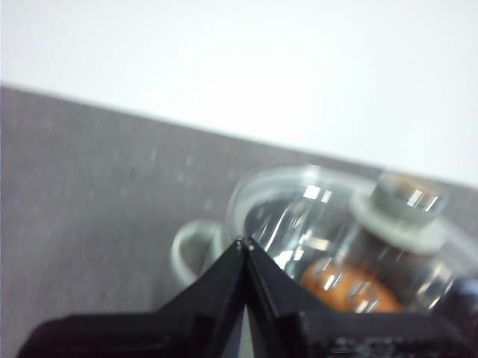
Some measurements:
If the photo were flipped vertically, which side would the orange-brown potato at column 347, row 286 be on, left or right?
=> right
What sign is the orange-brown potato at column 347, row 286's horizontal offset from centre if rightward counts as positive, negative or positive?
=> positive
